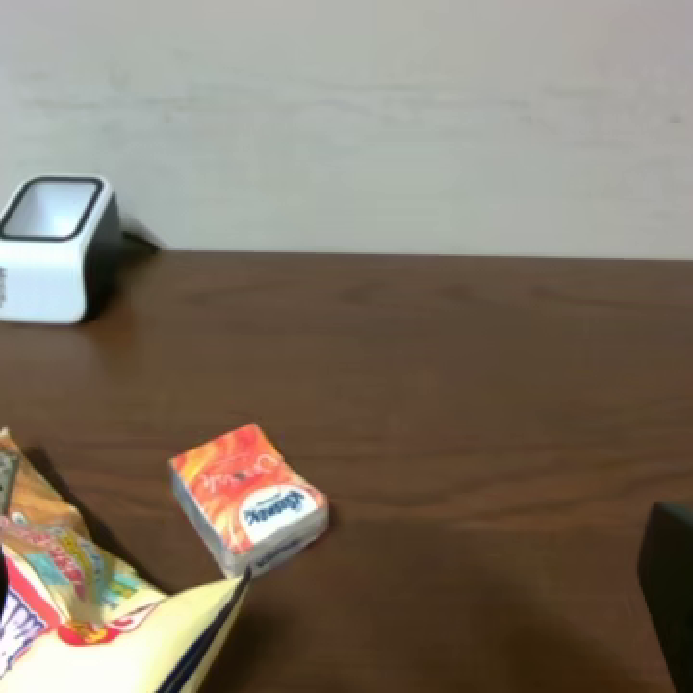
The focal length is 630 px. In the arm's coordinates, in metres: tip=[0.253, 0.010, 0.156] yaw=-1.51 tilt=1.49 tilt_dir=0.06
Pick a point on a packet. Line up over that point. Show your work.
Packet: pixel (95, 632)
Where the gripper would land: below the picture
Gap right in the picture ≈ -0.072 m
Gap up in the picture ≈ 0.065 m
Picture right, in the arm's axes = (cos(yaw), sin(yaw)) = (cos(-1.51), sin(-1.51)) = (0.061, -0.998)
Picture up, in the arm's axes = (-sin(yaw), cos(yaw)) = (0.998, 0.061)
Move = gap right × picture right + gap up × picture up = -0.072 × (0.061, -0.998) + 0.065 × (0.998, 0.061) = (0.060, 0.076) m
New position = tip + move = (0.253, 0.010) + (0.060, 0.076) = (0.313, 0.086) m
Distance to move = √(0.060² + 0.076²) = 0.097 m
Lined up to begin with (within 0.02 m)? 0.097 ≥ 0.02, so no
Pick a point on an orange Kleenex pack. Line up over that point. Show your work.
Orange Kleenex pack: pixel (258, 511)
Where the gripper would land: below the picture
Gap right in the picture ≈ -0.027 m
Gap up in the picture ≈ 0.147 m
Picture right, in the arm's axes = (cos(yaw), sin(yaw)) = (cos(-1.51), sin(-1.51)) = (0.061, -0.998)
Picture up, in the arm's axes = (-sin(yaw), cos(yaw)) = (0.998, 0.061)
Move = gap right × picture right + gap up × picture up = -0.027 × (0.061, -0.998) + 0.147 × (0.998, 0.061) = (0.145, 0.036) m
New position = tip + move = (0.253, 0.010) + (0.145, 0.036) = (0.398, 0.046) m
Distance to move = √(0.145² + 0.036²) = 0.149 m
Lined up to begin with (within 0.02 m)? 0.149 ≥ 0.02, so no
